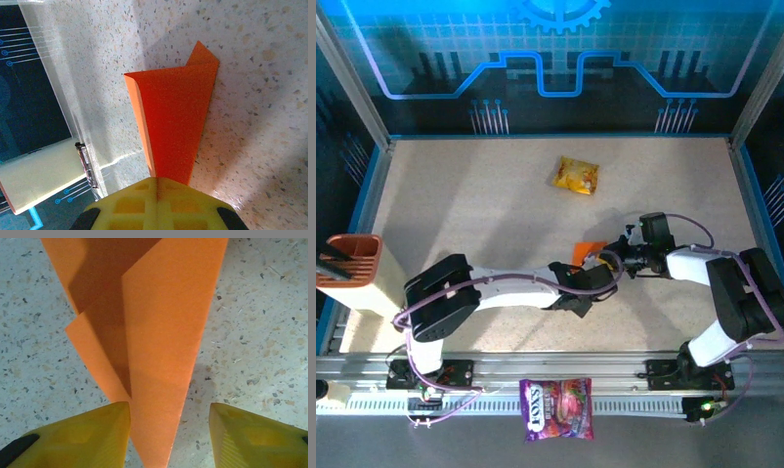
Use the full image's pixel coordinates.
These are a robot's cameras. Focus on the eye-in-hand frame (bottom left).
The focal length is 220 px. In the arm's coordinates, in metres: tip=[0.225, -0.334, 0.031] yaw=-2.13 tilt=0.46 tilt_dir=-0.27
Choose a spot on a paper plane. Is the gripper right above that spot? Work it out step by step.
Paper plane: at (154, 313)
Where the gripper would land: (173, 400)
Offset right in the picture ~ -0.009 m
Offset up in the picture ~ 0.044 m
Picture right, in the arm's axes = (cos(yaw), sin(yaw)) = (cos(-2.13), sin(-2.13)) = (-0.531, -0.848)
Picture up, in the arm's axes = (-sin(yaw), cos(yaw)) = (0.848, -0.531)
Move = offset right * picture right + offset up * picture up = -0.009 * (-0.531, -0.848) + 0.044 * (0.848, -0.531) = (0.042, -0.016) m
Goal = tip + move = (0.225, -0.334) + (0.042, -0.016) = (0.267, -0.350) m
Distance to move = sqrt(0.042**2 + (-0.016)**2) = 0.045 m
Lined up (within 0.02 m)? 0.045 >= 0.02, so no
